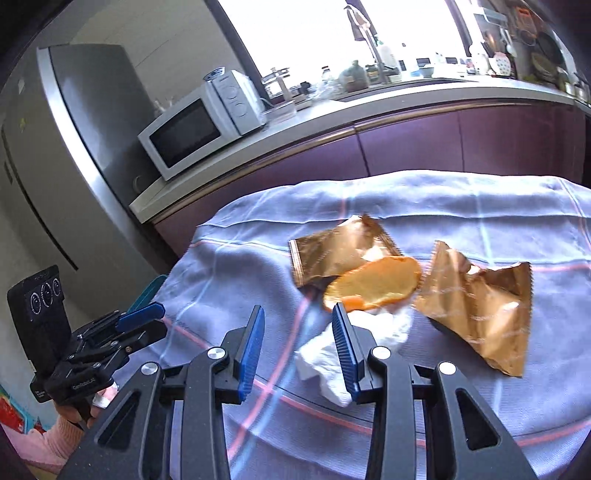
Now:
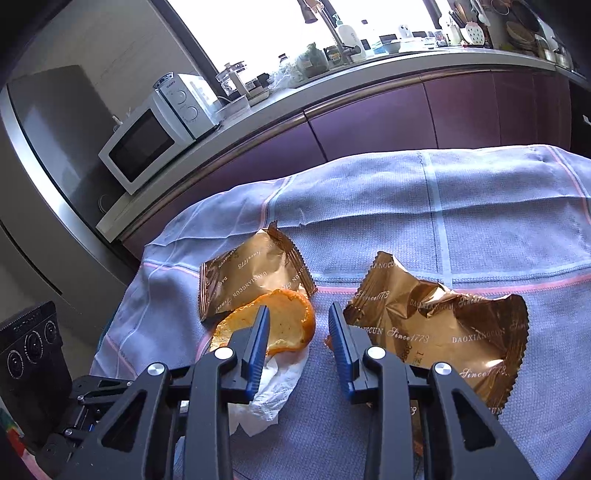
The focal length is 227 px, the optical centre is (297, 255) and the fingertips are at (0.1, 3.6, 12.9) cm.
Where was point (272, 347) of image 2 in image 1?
[382, 300]
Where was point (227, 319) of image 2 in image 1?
[336, 281]
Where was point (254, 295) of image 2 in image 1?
[359, 263]
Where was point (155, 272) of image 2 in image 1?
[223, 248]
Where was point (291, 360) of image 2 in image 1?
[403, 304]
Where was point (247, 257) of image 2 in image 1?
[348, 235]
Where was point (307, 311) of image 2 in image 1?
[419, 266]
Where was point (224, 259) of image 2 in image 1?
[323, 236]
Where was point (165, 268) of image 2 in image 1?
[235, 245]
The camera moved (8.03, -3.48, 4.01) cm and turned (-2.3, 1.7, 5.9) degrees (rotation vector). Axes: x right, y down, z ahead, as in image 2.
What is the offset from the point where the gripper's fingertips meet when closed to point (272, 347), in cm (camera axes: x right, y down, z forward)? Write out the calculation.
In image 1: (382, 300)
Lens distortion: too large to triangulate
Depth by eye ≈ 12.1 cm
Right of the camera ≈ -1.4 cm
Down from the camera ≈ 5.2 cm
From the fingertips = (right, down, depth) - fingertips = (-1.4, 5.2, 12.1) - (0.1, 3.6, 12.9) = (-1.5, 1.6, -0.8) cm
Would closing now pinch that exact spot? maybe
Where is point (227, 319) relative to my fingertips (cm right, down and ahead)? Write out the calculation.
In image 1: (336, 281)
Lens distortion: small
Corrected for the turn = (336, 281) rotated by (2.3, -1.7, -5.9) degrees = (331, 268)
Shift in x = 331 - 227 = 104 px
Pixels from centre = 331 - 297 = 34 px
Depth = (focal length * move right - pixels from centre * move ahead) / shift = (227 * 8.03 - 34 * 4.01) / 104 = (1822.81 - 136.34) / 104 = 1686.47 / 104 = 16.2 cm
Right of the camera ≈ -5.3 cm
Down from the camera ≈ 4.9 cm
From the fingertips = (right, down, depth) - fingertips = (-5.3, 4.9, 16.2) - (0.1, 3.6, 12.9) = (-5.4, 1.3, 3.3) cm
Would closing now pinch that exact spot? no
